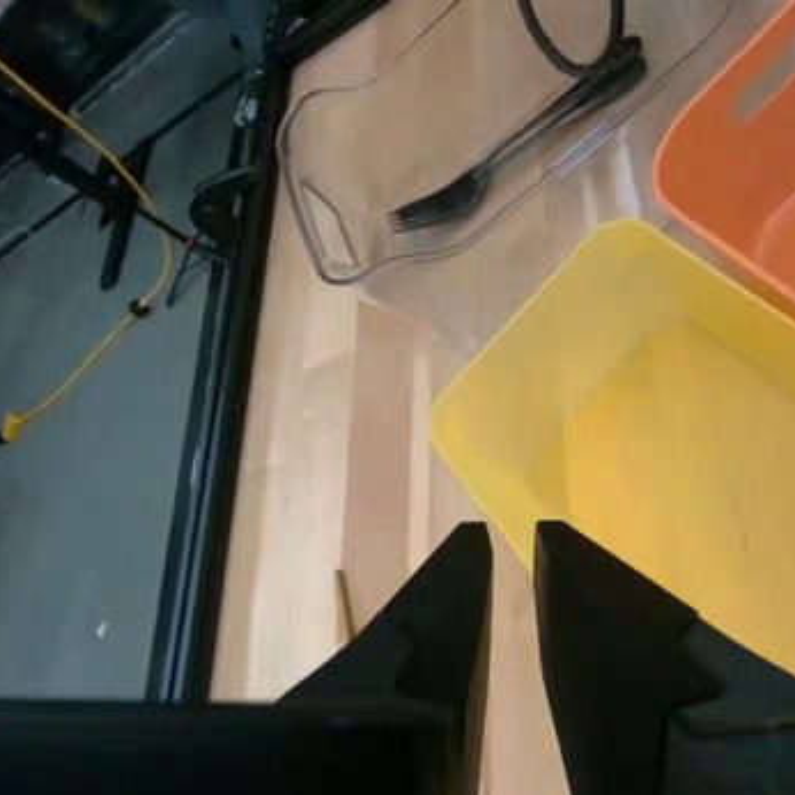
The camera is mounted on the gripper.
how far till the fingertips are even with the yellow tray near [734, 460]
19.0 centimeters
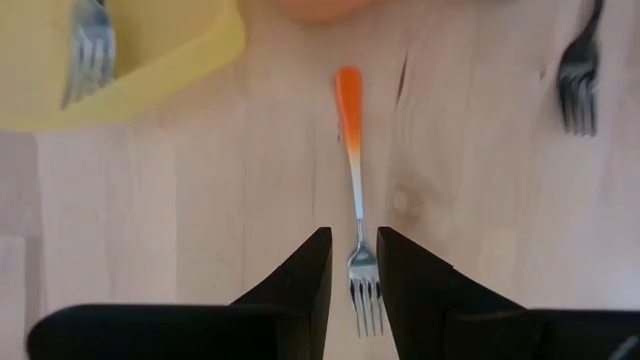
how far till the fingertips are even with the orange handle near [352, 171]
10.9 centimeters
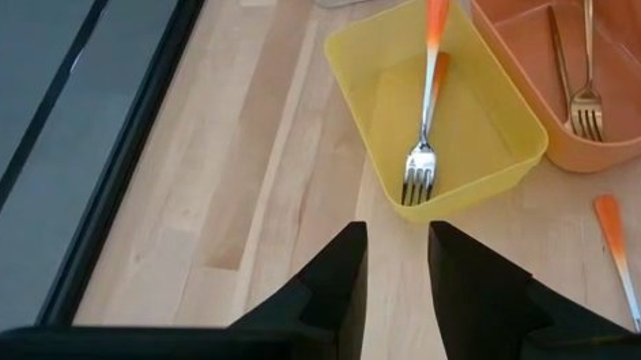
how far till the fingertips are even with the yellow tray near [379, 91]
34.5 centimeters
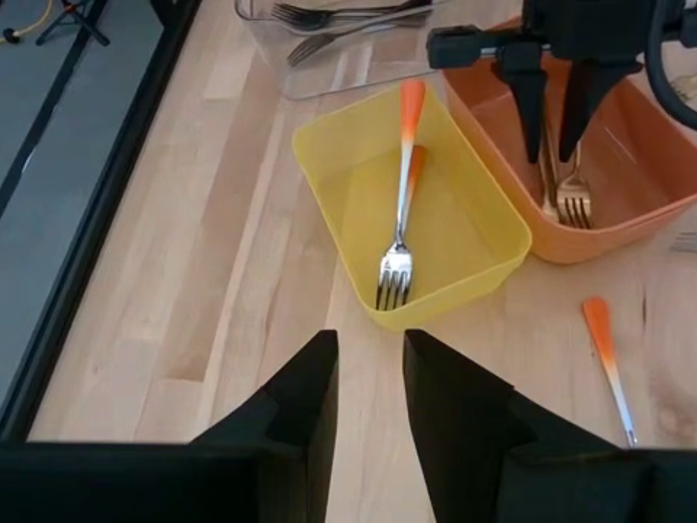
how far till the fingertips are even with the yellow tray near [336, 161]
35.1 centimeters
